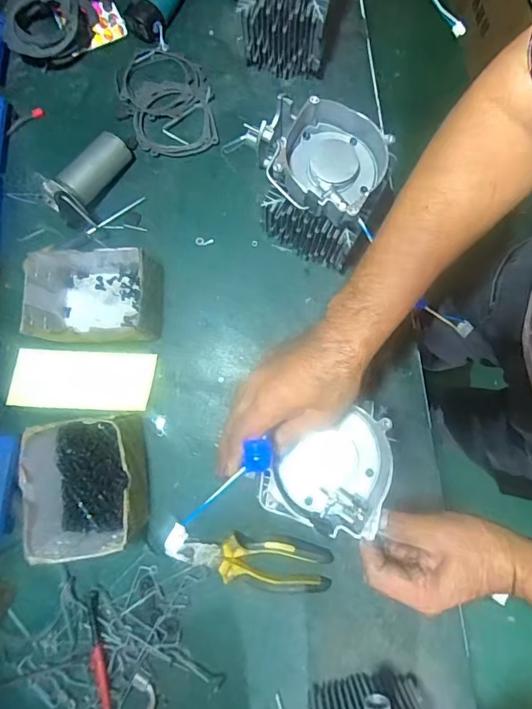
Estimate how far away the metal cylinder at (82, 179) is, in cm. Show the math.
Opposite edges: (54, 211), (130, 148)
Real size across the line of sight ≈ 13.6 cm
Size in the image = √((130 - 54)² + (211 - 148)²) = 99 px
Focal length ≈ 460 px
Distance from the camera = focal length × real size / size in the image = 460 × 13.6 / 99 = 63.2 cm
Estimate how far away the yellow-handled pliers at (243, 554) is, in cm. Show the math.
Opposite edges: (181, 547), (330, 562)
Real size across the line of sight ≈ 18.6 cm
Size in the image = √((330 - 181)² + (562 - 547)²) = 150 px
Distance from the camera = focal length × real size / size in the image = 460 × 18.6 / 150 = 57.0 cm
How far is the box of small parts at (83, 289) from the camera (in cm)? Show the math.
Opposite edges: (22, 296), (163, 296)
Real size across the line of sight ≈ 18.4 cm
Size in the image = 163 - 22 = 141 px
Distance from the camera = focal length × real size / size in the image = 460 × 18.4 / 141 = 60.0 cm
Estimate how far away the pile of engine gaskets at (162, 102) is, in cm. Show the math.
Opposite edges: (166, 49), (167, 157)
Real size across the line of sight ≈ 16.9 cm
Size in the image = √((167 - 166)² + (157 - 49)²) = 108 px
Distance from the camera = focal length × real size / size in the image = 460 × 16.9 / 108 = 72.0 cm
